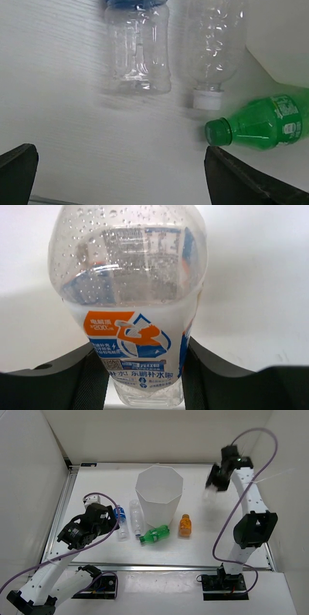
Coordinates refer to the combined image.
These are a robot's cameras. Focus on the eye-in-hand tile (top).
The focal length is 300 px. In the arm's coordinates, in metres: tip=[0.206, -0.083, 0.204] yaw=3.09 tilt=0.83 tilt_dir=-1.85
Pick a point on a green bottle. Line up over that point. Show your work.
Green bottle: at (275, 123)
Going straight down, the gripper lands at: (84, 117)
Gap right in the image ≈ 0.193 m
Gap up in the image ≈ -0.003 m
Image right, in the arm's axes = (cos(yaw), sin(yaw)) = (cos(3.09), sin(3.09)) = (-0.999, 0.052)
Image up, in the arm's axes = (-sin(yaw), cos(yaw)) = (-0.052, -0.999)
Move = gap right · image right + gap up · image up = 0.193 · (-0.999, 0.052) + (-0.003) · (-0.052, -0.999) = (-0.193, 0.013) m
New position = tip + move = (0.206, -0.083) + (-0.193, 0.013) = (0.013, -0.070) m
Distance to move = √((-0.193)² + 0.013²) = 0.193 m
Lined up already (within 0.02 m)? 0.193 ≥ 0.02, so no
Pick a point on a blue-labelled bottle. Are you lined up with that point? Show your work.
Blue-labelled bottle: at (136, 15)
Going straight down, the gripper lands at: (84, 117)
Gap right in the image ≈ 0.050 m
Gap up in the image ≈ 0.108 m
Image right, in the arm's axes = (cos(yaw), sin(yaw)) = (cos(3.09), sin(3.09)) = (-0.999, 0.052)
Image up, in the arm's axes = (-sin(yaw), cos(yaw)) = (-0.052, -0.999)
Move = gap right · image right + gap up · image up = 0.050 · (-0.999, 0.052) + 0.108 · (-0.052, -0.999) = (-0.056, -0.105) m
New position = tip + move = (0.206, -0.083) + (-0.056, -0.105) = (0.150, -0.188) m
Distance to move = √((-0.056)² + (-0.105)²) = 0.119 m
Lined up (within 0.02 m)? 0.119 ≥ 0.02, so no
